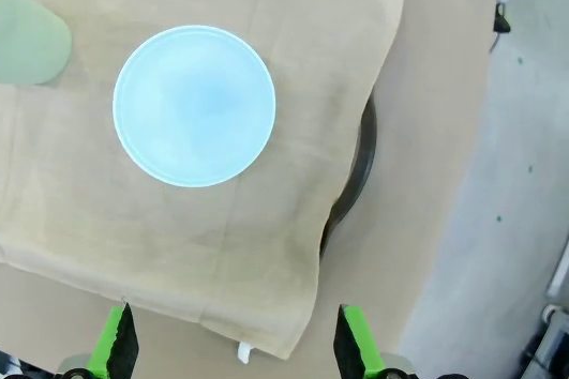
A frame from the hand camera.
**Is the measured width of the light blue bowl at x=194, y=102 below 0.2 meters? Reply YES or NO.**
YES.

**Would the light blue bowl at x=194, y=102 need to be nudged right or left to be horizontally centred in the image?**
Right.

